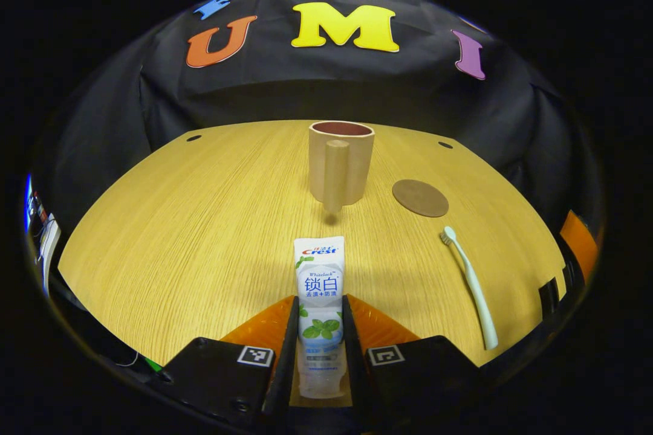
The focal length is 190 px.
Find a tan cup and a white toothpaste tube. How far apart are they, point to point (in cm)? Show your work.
Tan cup: pixel (344, 144), depth ≈ 16.5 cm
White toothpaste tube: pixel (320, 252), depth ≈ 13.2 cm
Gap in the image plane ≈ 10.8 cm
Depth gap = 16.5 − 13.2 = 3.3 cm
Total distance = √(gap in the image plane² + depth gap²) = √(10.8² + 3.3²) = 11.3 cm
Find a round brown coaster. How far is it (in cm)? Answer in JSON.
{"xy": [416, 195], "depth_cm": 26.2}
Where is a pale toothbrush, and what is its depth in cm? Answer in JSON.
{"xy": [448, 234], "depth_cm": 19.5}
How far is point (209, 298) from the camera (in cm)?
14.4
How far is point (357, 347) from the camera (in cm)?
7.5
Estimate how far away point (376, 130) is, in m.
0.483
